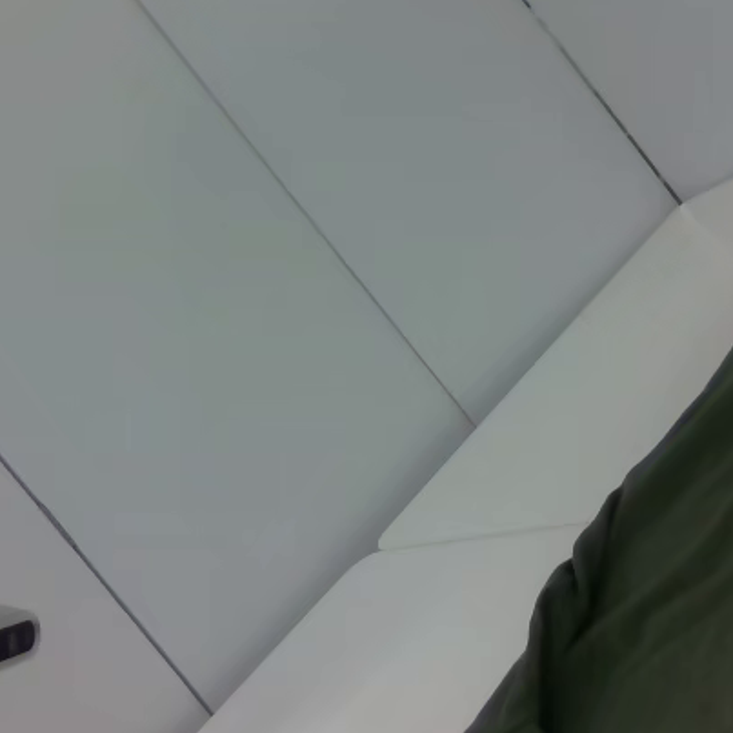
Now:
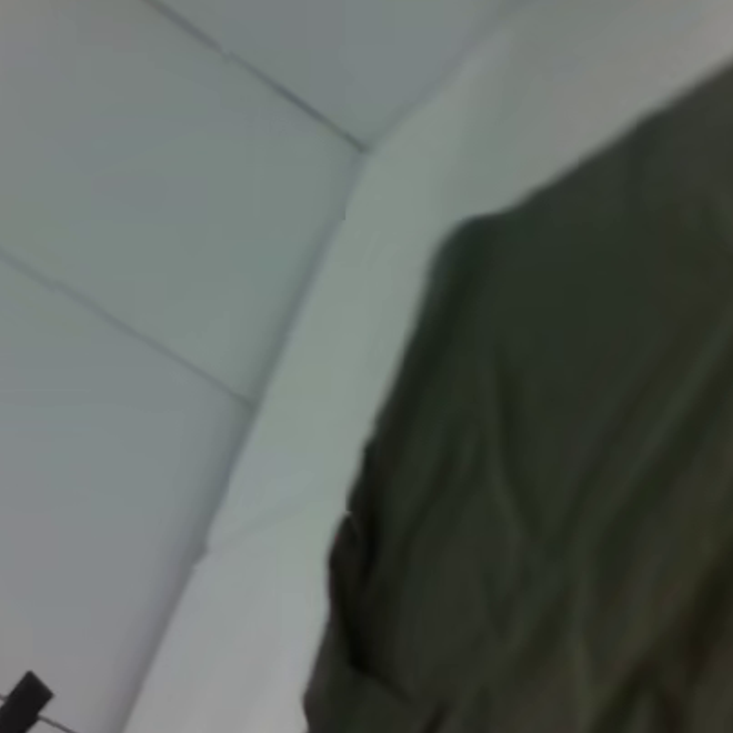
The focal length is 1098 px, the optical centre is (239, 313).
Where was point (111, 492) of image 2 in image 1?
[299, 454]
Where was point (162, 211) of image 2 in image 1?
[445, 193]
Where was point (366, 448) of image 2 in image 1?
[614, 499]
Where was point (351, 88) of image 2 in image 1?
[693, 129]
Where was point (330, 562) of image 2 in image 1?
[541, 603]
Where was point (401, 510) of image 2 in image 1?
[642, 577]
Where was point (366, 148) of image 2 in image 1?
[682, 200]
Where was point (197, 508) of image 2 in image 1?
[379, 504]
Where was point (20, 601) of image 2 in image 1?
[176, 526]
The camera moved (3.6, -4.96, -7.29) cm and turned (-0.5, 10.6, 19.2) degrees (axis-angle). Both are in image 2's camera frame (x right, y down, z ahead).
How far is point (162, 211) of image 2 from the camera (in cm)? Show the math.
Match in image 1: (445, 193)
Lens distortion: small
Corrected for the turn = (445, 193) rotated by (0.5, -10.6, -19.2) degrees = (192, 158)
Disparity in y = 158 - 211 = -53 px
Pixels from centre = 158 - 313 = -155 px
Depth = (focal length * move down - pixels from centre * move ahead) / disparity = (1098 * (-4.96) - (-155) * (-7.29)) / (-53) = (-5446.08 - 1129.95) / (-53) = -6576.03 / (-53) = 124.1 cm
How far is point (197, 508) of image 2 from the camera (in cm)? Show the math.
Match in image 1: (379, 504)
Lens distortion: small
Corrected for the turn = (379, 504) rotated by (0.5, -10.6, -19.2) degrees = (231, 470)
Disparity in y = 470 - 508 = -38 px
Pixels from centre = 470 - 313 = 157 px
Depth = (focal length * move down - pixels from centre * move ahead) / disparity = (1098 * (-4.96) - 157 * (-7.29)) / (-38) = (-5446.08 - (-1144.53)) / (-38) = -4301.55 / (-38) = 113.2 cm
